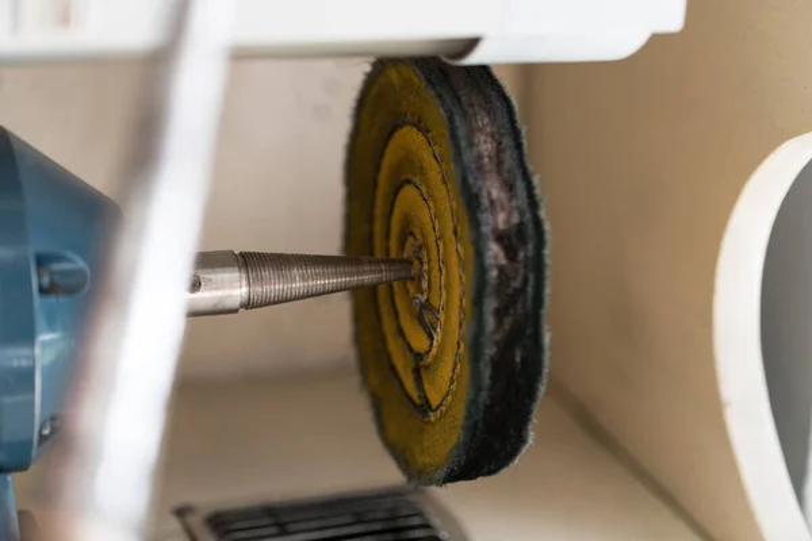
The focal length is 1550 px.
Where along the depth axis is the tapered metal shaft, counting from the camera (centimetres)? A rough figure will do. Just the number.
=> 38
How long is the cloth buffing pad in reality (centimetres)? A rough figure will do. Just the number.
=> 10
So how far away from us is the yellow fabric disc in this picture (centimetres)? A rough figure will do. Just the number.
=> 37
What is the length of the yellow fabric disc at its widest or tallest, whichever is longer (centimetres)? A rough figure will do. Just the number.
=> 11
